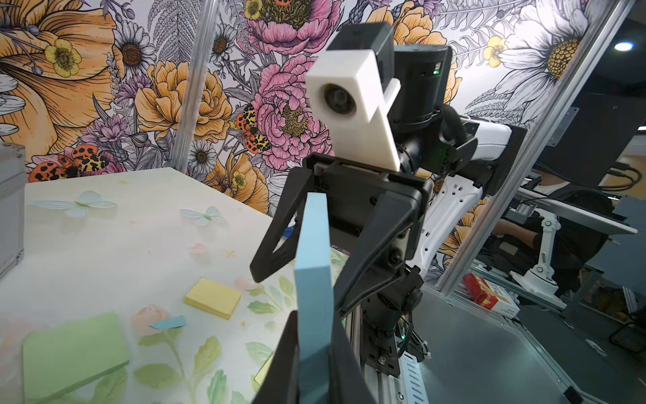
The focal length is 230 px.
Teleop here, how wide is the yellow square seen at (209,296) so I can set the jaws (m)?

0.049

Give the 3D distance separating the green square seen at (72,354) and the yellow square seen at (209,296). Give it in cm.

15.8

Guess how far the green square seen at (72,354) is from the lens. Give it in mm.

251

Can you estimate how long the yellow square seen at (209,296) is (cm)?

7.9

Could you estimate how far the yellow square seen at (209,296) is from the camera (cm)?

37.9

